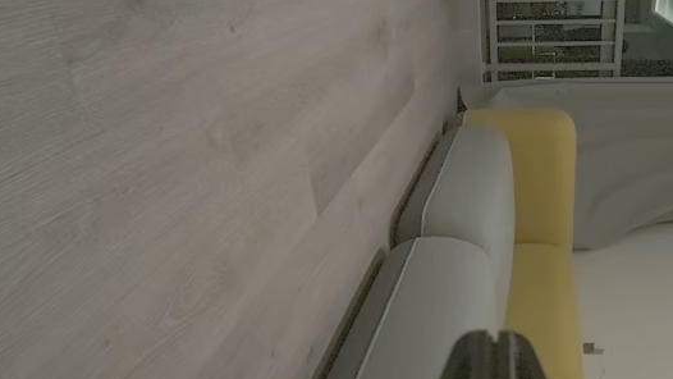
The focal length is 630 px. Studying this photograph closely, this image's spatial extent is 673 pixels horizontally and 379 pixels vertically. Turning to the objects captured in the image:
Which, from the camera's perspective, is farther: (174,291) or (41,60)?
(174,291)

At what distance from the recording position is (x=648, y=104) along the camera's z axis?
3421 millimetres

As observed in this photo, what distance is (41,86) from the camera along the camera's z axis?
72.4cm

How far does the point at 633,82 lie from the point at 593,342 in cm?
162.0

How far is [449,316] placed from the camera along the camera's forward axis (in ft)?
4.77

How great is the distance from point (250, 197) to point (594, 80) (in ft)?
9.54

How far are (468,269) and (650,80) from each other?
240.7cm

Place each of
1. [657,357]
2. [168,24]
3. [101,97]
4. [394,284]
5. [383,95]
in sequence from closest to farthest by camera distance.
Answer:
[101,97], [168,24], [394,284], [383,95], [657,357]

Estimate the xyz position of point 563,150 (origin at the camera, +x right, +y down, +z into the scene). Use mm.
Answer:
(1042, -200, 2835)

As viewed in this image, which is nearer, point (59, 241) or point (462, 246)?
point (59, 241)

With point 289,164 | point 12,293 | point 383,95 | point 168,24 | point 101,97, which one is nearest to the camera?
point 12,293

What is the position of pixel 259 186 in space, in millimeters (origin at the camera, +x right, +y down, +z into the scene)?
(-129, -3, 1179)

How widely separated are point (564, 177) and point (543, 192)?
0.13 meters

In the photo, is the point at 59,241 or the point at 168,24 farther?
the point at 168,24

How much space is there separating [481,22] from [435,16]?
0.89 metres

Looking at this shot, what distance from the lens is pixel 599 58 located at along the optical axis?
3.65 meters

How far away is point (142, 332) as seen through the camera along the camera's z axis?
2.771 feet

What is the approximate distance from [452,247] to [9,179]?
1282mm

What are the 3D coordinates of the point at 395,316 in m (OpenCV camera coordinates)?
(0.133, 0.297, 1.471)

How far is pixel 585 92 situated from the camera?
346.7cm

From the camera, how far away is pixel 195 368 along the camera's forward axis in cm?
94.6

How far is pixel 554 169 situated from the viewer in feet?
9.38

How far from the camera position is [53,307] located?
71.5 centimetres
